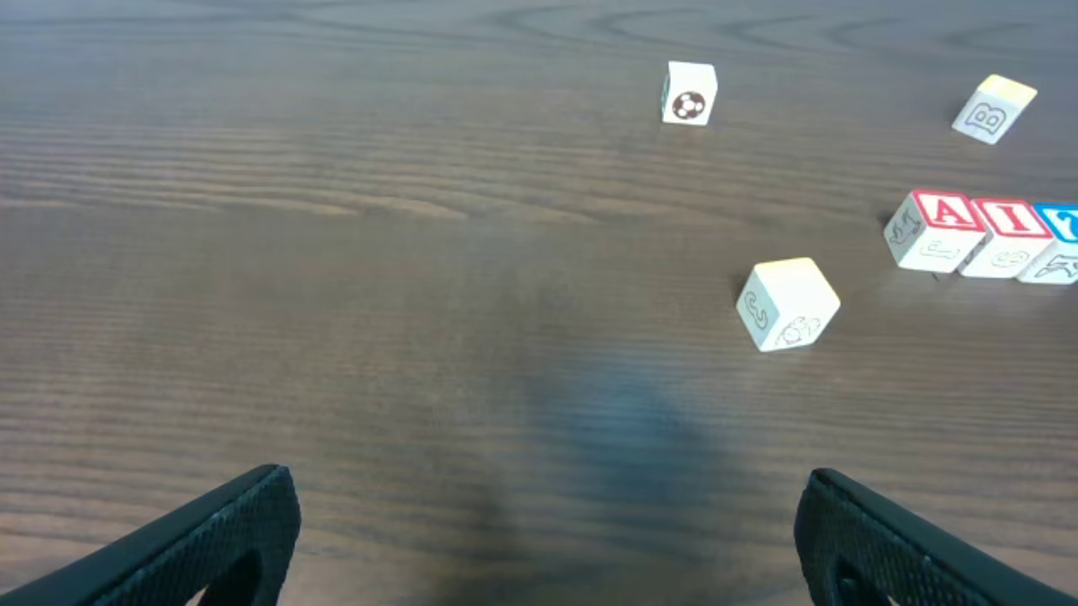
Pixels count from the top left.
object width the white cube at <787, 302> = 4 centimeters
depth at the white cube at <787, 302> = 24 centimeters
